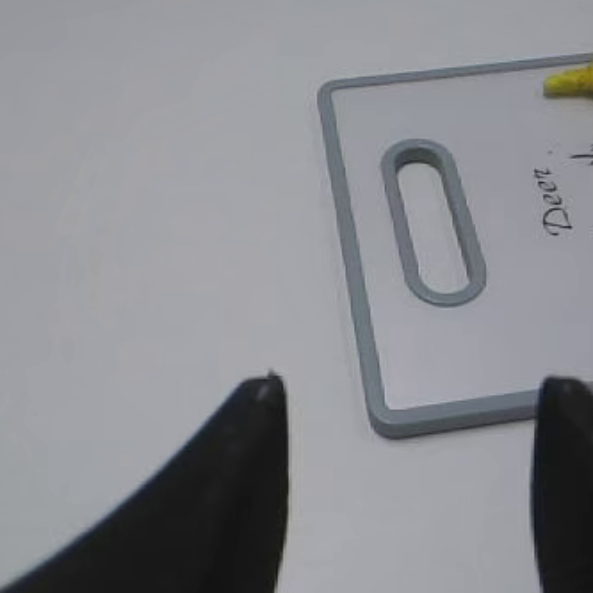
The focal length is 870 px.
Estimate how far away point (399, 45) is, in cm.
54.2
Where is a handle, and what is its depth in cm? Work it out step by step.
Pixel: (415, 150)
Edge pixels: (393, 232), (469, 213)
Apparent span = √((469 - 393)² + (232 - 213)²) = 78 px
Real span ≈ 4.0 cm
Depth = focal length · real span / apparent span = 870 · 4.0 / 78 = 44.6 cm
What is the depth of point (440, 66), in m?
0.528
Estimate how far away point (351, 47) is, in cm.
54.1
